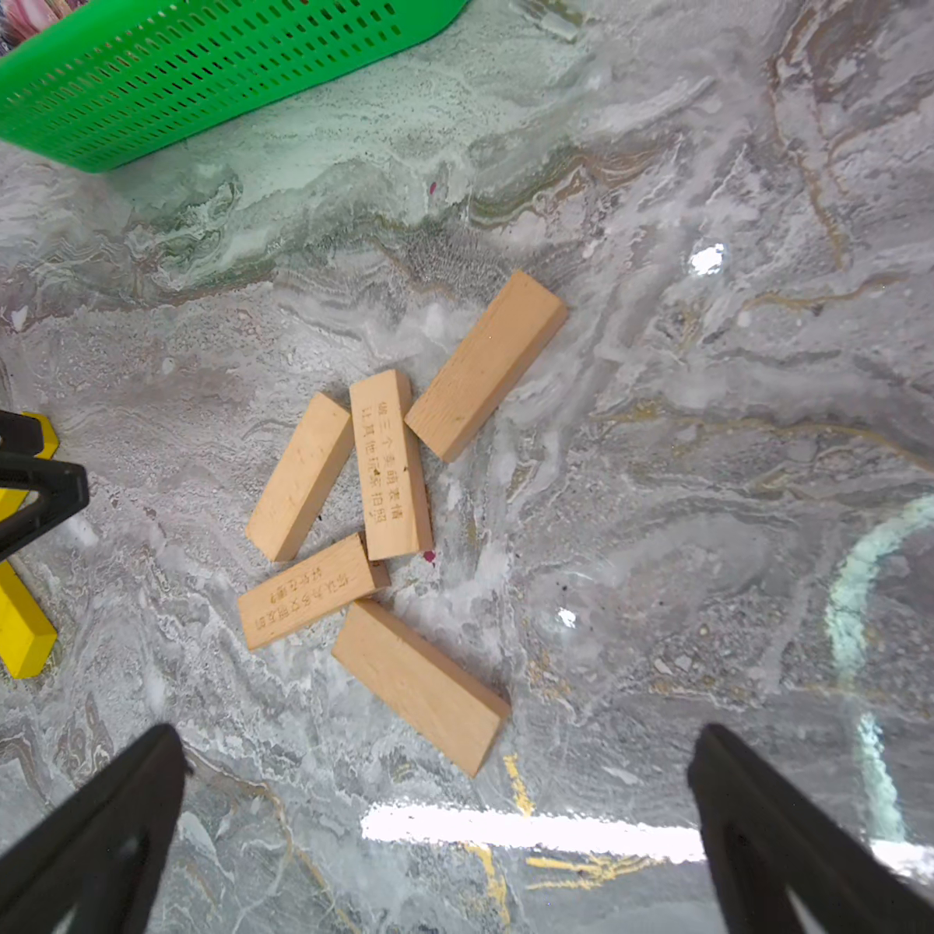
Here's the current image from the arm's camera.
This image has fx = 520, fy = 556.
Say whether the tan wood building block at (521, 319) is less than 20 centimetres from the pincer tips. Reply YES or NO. YES.
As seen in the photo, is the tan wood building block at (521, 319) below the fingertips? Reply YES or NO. NO.
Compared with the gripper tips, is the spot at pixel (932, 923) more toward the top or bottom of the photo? Bottom.
